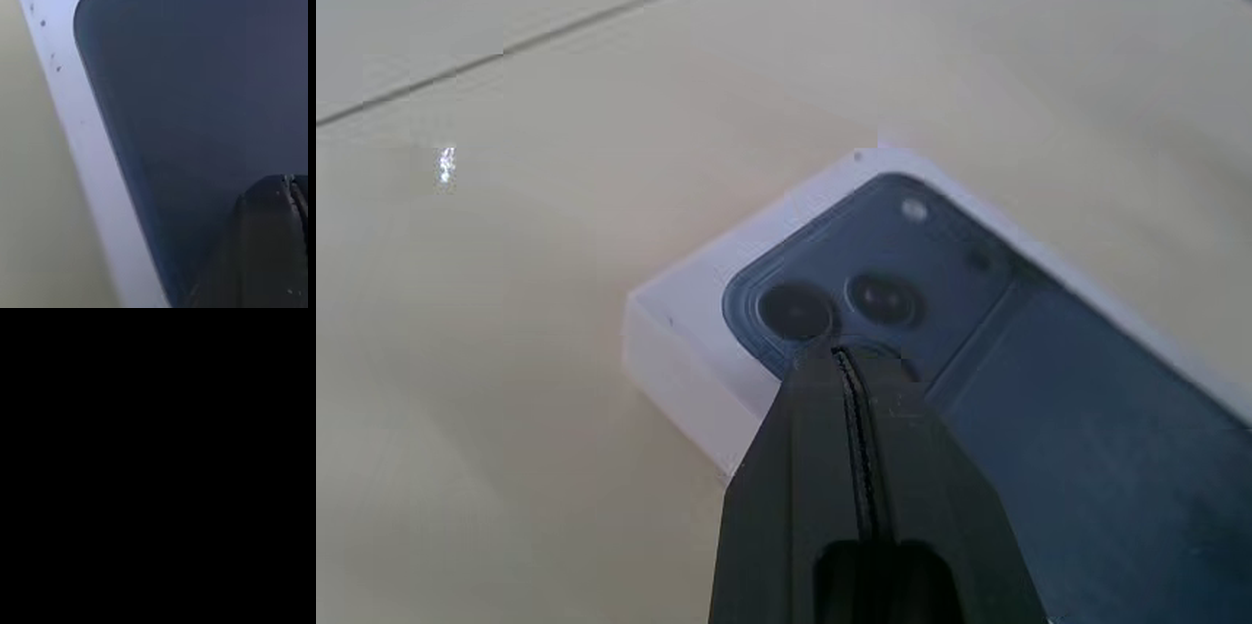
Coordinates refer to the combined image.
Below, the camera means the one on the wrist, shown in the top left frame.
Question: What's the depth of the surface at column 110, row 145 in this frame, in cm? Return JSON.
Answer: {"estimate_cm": 10.0}

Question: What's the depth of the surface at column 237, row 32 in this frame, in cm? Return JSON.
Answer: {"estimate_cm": 10.8}

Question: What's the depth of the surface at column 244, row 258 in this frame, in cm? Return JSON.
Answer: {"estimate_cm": 6.8}

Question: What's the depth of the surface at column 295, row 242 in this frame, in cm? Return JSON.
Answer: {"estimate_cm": 7.0}

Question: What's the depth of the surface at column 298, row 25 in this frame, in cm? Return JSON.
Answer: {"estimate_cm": 10.9}

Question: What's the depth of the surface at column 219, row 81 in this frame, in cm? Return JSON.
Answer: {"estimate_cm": 10.5}

